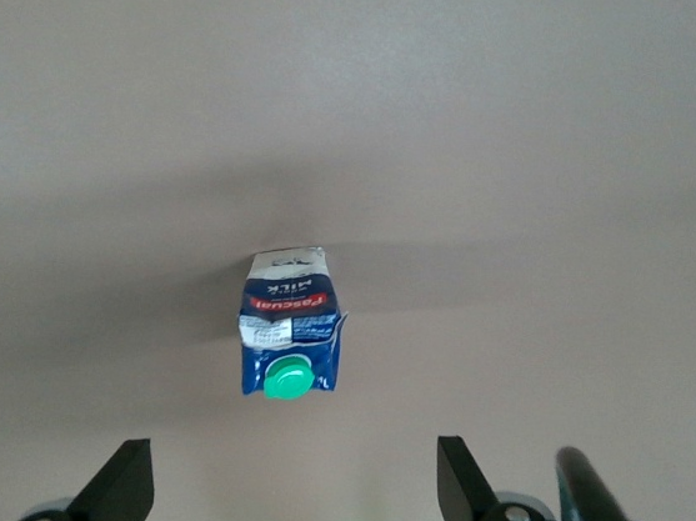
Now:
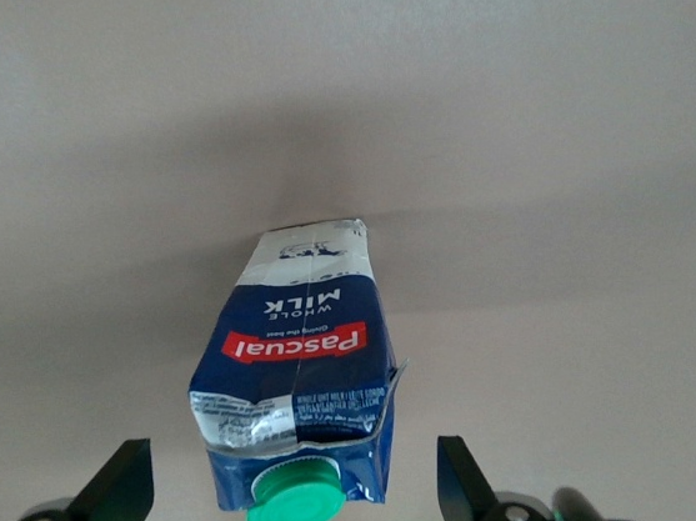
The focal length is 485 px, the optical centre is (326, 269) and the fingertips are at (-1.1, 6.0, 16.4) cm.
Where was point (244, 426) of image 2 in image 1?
[267, 332]
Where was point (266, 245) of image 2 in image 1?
[261, 260]
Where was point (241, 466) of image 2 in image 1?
[263, 354]
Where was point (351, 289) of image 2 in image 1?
[317, 279]
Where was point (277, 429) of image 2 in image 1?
[282, 335]
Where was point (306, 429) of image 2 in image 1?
[296, 337]
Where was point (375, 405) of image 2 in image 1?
[331, 323]
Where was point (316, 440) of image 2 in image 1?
[301, 341]
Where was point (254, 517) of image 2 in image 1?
[268, 383]
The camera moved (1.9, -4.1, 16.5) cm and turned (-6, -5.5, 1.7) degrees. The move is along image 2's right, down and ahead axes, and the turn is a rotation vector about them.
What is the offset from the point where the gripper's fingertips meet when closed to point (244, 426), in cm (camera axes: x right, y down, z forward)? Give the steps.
Match in image 1: (267, 332)
Lens distortion: small
Corrected for the turn = (267, 332) rotated by (6, 5.5, -1.7) degrees = (315, 282)
Shift in y = 282 - 426 = -144 px
Pixels from centre = 282 - 269 = 13 px
Depth = (focal length * move down - pixels from centre * move ahead) / shift = (485 * (-4.1) - 13 * 16.5) / (-144) = (-1988.5 - 214.5) / (-144) = -2203 / (-144) = 15.3 cm
Right of the camera = (x - centre x) * depth / focal length = (244 - 326) * 15.3 / 485 = -2.6 cm
Down from the camera = (y - centre y) * depth / focal length = (426 - 269) * 15.3 / 485 = 5.0 cm
Offset = (right, down, depth) - fingertips = (-2.6, 5.0, 15.3) - (-1.1, 6.0, 16.4) = (-1.5, -1.0, -1.1) cm
Is that point where the fingertips would close? maybe
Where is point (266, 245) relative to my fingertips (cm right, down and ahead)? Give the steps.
Match in image 1: (261, 260)
Lens distortion: small
Corrected for the turn = (261, 260) rotated by (6, 5.5, -1.7) degrees = (307, 210)
Shift in x = 307 - 266 = 41 px
Pixels from centre = 307 - 326 = -19 px
Depth = (focal length * move right - pixels from centre * move ahead) / shift = (485 * 1.9 - (-19) * 16.5) / 41 = (921.5 - (-313.5)) / 41 = 1235 / 41 = 30.1 cm
Right of the camera = (x - centre x) * depth / focal length = (266 - 326) * 30.1 / 485 = -3.7 cm
Down from the camera = (y - centre y) * depth / focal length = (245 - 269) * 30.1 / 485 = -1.5 cm
Offset = (right, down, depth) - fingertips = (-3.7, -1.5, 30.1) - (-1.1, 6.0, 16.4) = (-2.6, -7.5, 13.7) cm
Is that point where the fingertips would close? no
